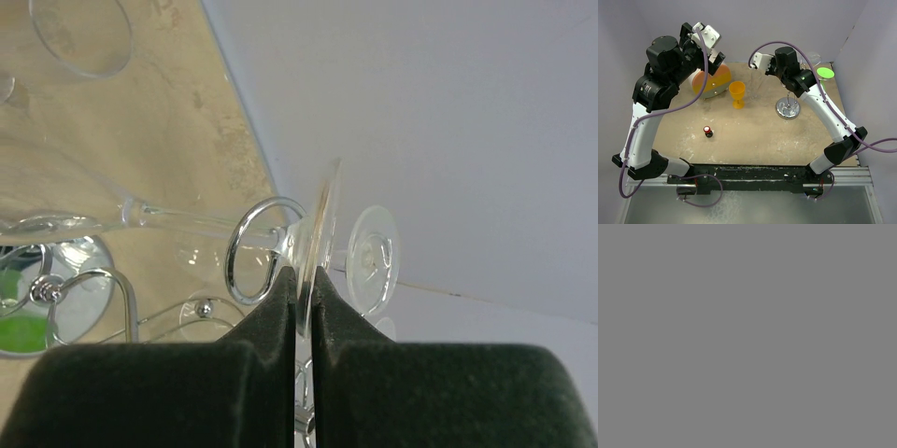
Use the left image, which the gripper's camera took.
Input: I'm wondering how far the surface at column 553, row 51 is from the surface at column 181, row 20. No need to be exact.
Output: Around 44 centimetres, point to point.
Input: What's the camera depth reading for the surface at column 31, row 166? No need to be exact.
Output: Close to 37 centimetres.
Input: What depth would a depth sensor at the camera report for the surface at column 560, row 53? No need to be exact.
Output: 37 centimetres, roughly.
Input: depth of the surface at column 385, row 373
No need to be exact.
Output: Somewhere near 3 centimetres.
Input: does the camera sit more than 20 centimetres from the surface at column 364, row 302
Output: Yes.
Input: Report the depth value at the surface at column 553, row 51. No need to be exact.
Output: Close to 37 centimetres.
